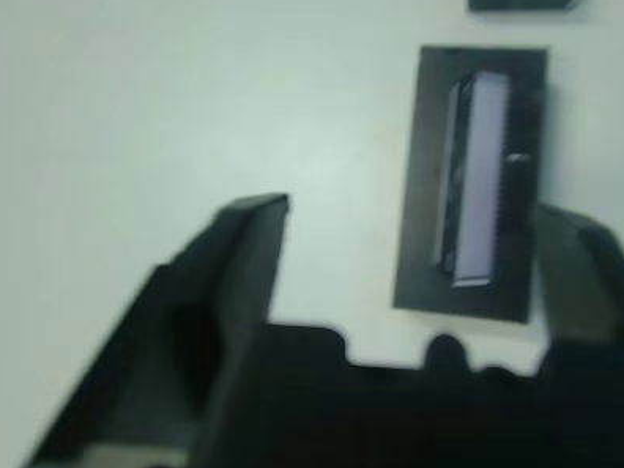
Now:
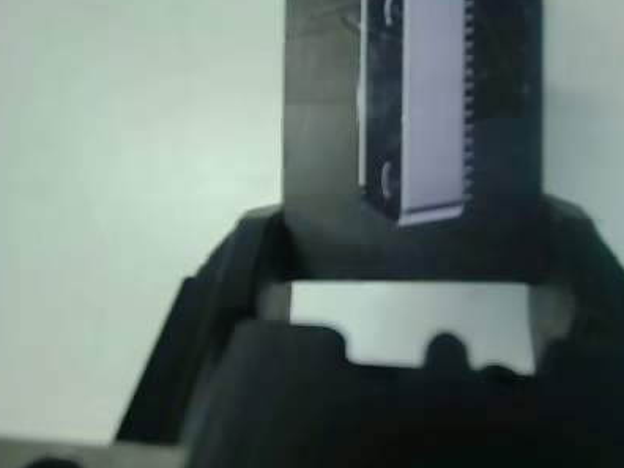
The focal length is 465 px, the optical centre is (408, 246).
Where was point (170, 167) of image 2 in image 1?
[282, 8]
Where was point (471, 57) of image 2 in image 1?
moved
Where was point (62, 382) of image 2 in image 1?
[203, 176]
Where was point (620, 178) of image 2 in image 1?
out of view
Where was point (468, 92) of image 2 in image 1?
moved
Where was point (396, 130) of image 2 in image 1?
moved
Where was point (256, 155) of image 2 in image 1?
out of view
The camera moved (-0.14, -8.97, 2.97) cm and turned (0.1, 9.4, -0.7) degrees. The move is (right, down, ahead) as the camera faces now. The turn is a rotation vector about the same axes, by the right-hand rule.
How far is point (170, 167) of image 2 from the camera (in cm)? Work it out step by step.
Match in image 1: (282, 8)
Lens distortion: small
With the camera's turn undone = (282, 8) rotated by (-0.1, -9.4, 0.7) degrees = (199, -7)
Parallax in y = -7 − 167 = -174 px
Pixels from centre = -7 − 246 = -253 px
Depth = (focal length × move down − pixels from centre × move ahead) / parallax = (465 × (-8.97) − (-253) × 2.97) / (-174) = (-4171.05 − (-751.41)) / (-174) = -3419.64 / (-174) = 19.7 cm
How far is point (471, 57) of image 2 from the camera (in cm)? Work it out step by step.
Match in image 1: it moved, so can't triangulate
Estimated depth ≈ 9.7 cm
